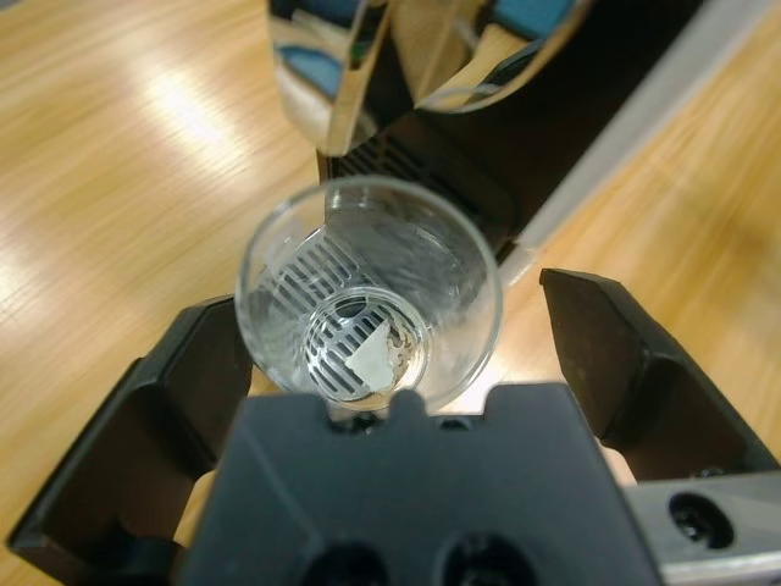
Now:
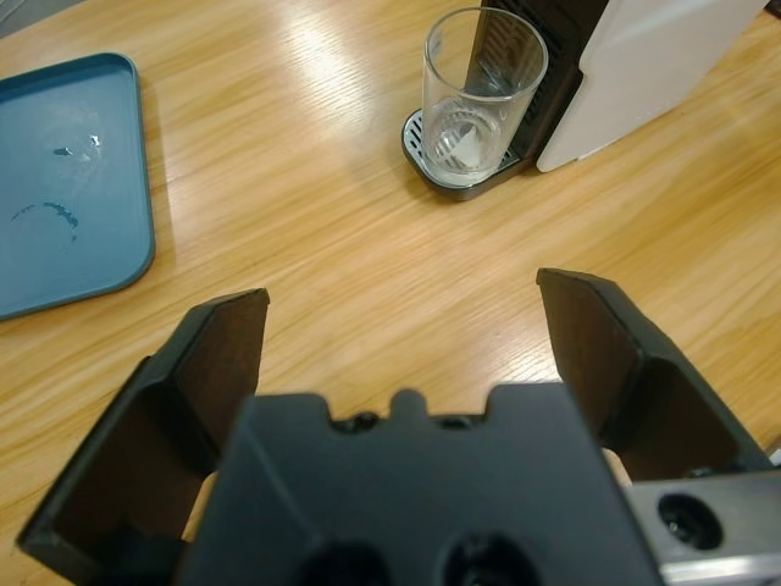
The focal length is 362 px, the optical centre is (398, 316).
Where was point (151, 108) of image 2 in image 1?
out of view
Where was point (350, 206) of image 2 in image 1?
hidden
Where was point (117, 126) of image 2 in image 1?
out of view
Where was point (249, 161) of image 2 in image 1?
out of view
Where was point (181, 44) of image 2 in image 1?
out of view
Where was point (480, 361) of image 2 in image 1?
out of view
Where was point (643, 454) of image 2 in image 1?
on the gripper
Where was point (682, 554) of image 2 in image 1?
on the gripper
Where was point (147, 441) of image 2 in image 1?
on the gripper
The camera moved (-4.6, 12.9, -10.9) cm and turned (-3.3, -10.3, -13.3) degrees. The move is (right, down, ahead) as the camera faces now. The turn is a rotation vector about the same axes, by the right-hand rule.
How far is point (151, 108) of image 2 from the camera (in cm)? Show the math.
Match in image 1: out of view, so can't triangulate
Depth by eye ≈ 32.2 cm
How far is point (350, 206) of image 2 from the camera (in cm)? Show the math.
Match in image 1: hidden, so can't triangulate
Depth by eye ≈ 30.2 cm
